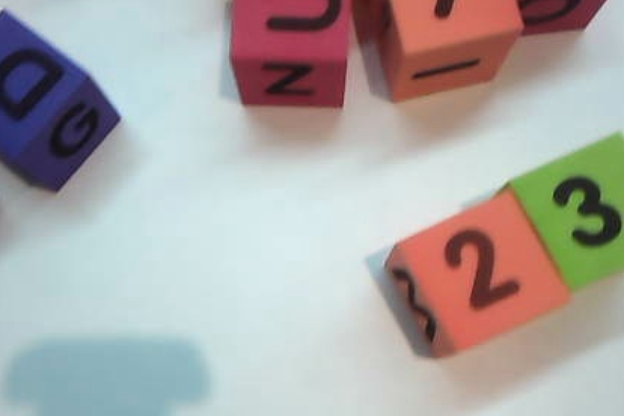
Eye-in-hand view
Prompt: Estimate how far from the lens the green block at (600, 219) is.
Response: Depth: 26.5 centimeters.

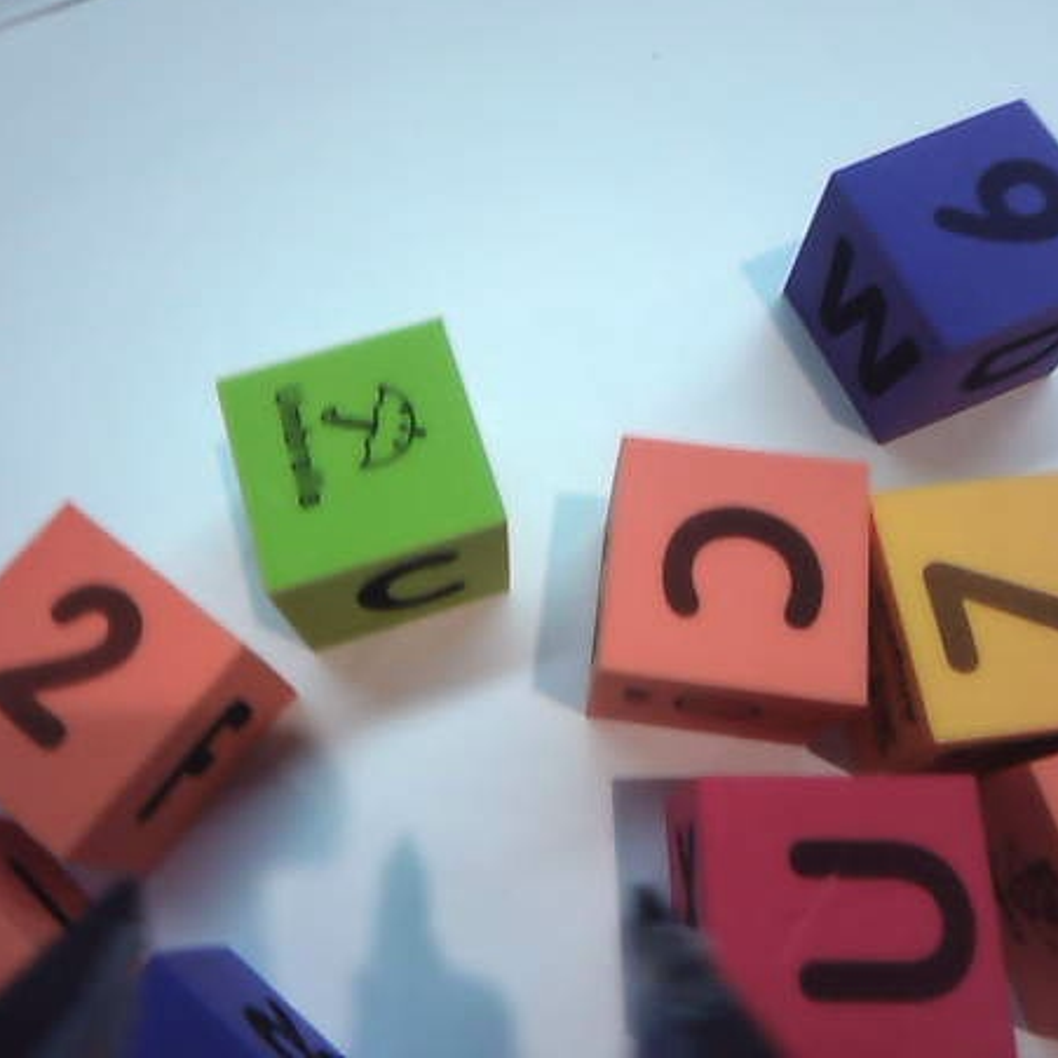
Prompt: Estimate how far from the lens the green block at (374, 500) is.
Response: Depth: 21.9 centimeters.

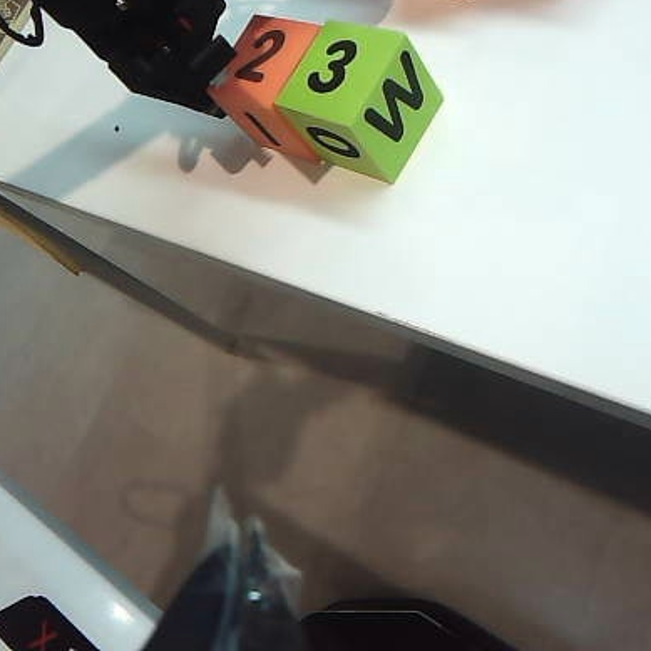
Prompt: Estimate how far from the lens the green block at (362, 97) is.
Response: Depth: 33.1 centimeters.

